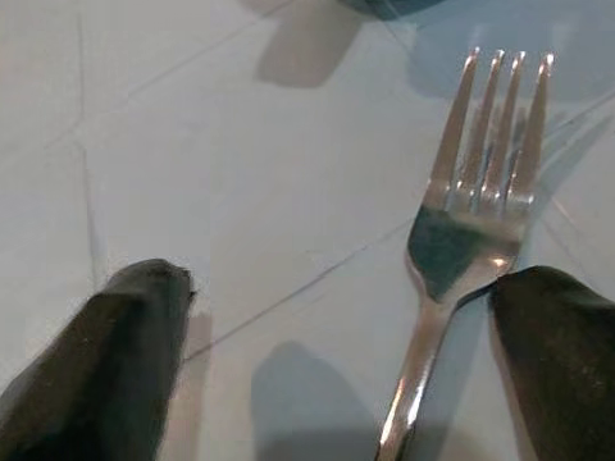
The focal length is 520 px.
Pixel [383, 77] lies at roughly 5.9 in from the camera.
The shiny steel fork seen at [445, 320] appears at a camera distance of 4.1 in.
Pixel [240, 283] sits 4.8 in from the camera.
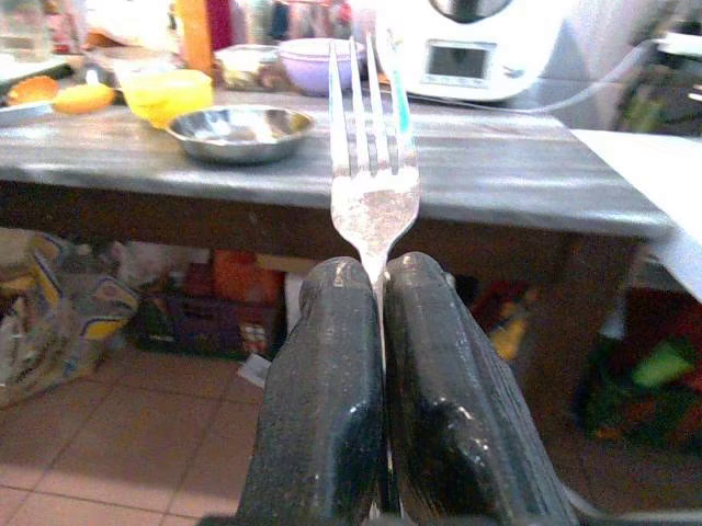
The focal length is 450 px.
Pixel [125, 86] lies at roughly 20.8 in from the camera.
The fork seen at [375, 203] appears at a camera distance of 4.5 in.
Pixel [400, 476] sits 2.7 in from the camera.
